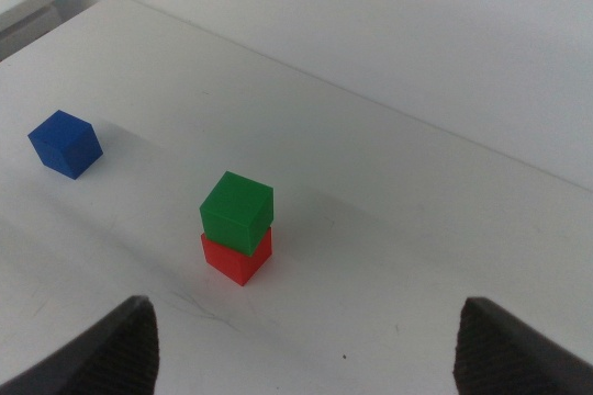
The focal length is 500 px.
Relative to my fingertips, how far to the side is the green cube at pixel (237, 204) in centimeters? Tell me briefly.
About 4.6 cm to the left.
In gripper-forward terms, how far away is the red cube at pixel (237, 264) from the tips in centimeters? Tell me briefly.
Roughly 32.5 cm ahead of the tips.
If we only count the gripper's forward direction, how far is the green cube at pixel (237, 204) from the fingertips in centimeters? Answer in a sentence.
That'd be 30.9 cm.
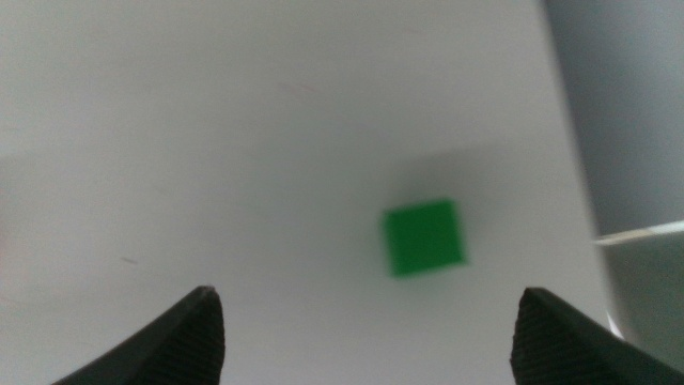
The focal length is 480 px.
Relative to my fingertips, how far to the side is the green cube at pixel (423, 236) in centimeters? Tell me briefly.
About 5.1 cm to the right.
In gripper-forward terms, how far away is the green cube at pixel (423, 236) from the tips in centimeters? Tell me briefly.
Roughly 20.8 cm ahead of the tips.
